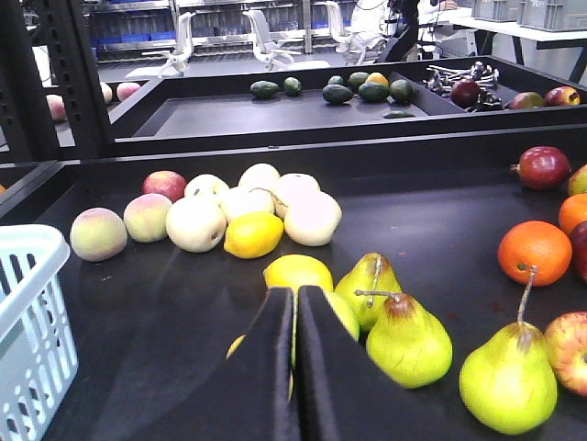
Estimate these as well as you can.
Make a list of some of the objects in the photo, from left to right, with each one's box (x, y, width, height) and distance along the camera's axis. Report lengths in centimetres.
1. white plastic basket: [0, 225, 78, 216]; 39.2 cm
2. red apple: [142, 170, 45, 32]; 78.3 cm
3. green avocado: [250, 80, 30, 19]; 154.7 cm
4. green avocado: [322, 84, 32, 20]; 141.5 cm
5. green pear: [335, 253, 67, 80]; 47.5 cm
6. green avocado: [358, 82, 31, 21]; 141.5 cm
7. green pear: [366, 292, 86, 97]; 40.7 cm
8. green pear: [460, 266, 98, 169]; 36.0 cm
9. orange fruit: [497, 220, 75, 67]; 53.1 cm
10. red apple: [544, 85, 37, 22]; 110.0 cm
11. red apple: [545, 311, 42, 85]; 40.2 cm
12. orange fruit: [559, 193, 28, 41]; 61.6 cm

